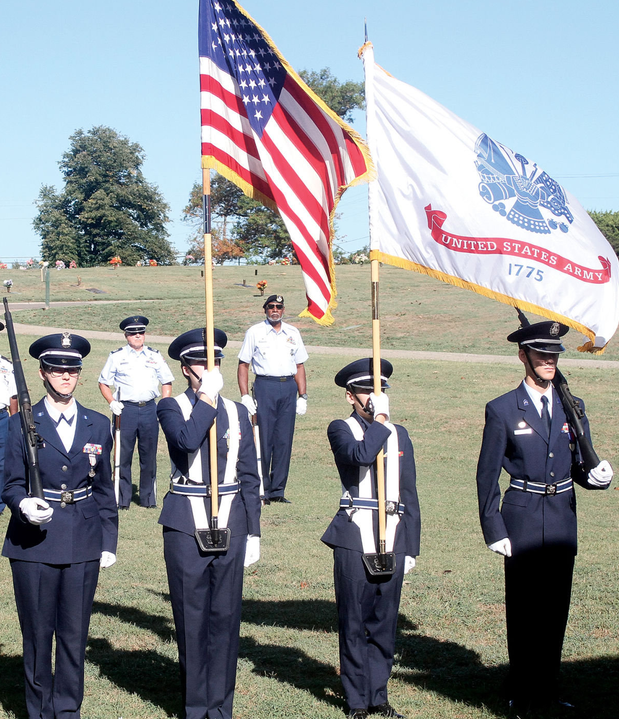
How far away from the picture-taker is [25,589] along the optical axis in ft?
17.2

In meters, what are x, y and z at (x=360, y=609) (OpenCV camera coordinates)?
(0.30, 1.48, 5.50)

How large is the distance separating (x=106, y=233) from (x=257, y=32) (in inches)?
2799

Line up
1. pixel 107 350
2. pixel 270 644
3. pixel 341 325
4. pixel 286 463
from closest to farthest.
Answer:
pixel 270 644
pixel 286 463
pixel 107 350
pixel 341 325

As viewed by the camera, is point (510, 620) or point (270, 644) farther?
point (270, 644)

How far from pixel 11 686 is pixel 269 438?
18.7 ft

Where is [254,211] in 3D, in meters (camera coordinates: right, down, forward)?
(-4.11, -11.10, 69.69)

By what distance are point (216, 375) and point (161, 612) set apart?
9.46ft

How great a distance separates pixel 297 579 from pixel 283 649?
155 centimetres

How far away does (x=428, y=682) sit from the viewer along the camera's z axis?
242 inches

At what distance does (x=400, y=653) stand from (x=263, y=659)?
3.26 ft

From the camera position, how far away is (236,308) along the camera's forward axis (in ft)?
120

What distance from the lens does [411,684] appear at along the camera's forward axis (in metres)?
6.11

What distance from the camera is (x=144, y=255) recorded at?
76.0m

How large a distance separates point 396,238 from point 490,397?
1248cm

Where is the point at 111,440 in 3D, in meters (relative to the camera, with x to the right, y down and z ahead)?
(-1.20, 0.49, 5.63)

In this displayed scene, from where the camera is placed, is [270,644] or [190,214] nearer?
[270,644]

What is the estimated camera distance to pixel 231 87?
620cm

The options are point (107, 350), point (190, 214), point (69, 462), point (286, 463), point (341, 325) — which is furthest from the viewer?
point (190, 214)

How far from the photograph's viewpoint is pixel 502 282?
589cm

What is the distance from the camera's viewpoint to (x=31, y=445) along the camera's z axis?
16.7ft

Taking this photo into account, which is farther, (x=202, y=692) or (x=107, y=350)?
(x=107, y=350)

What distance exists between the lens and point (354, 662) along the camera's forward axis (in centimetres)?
545
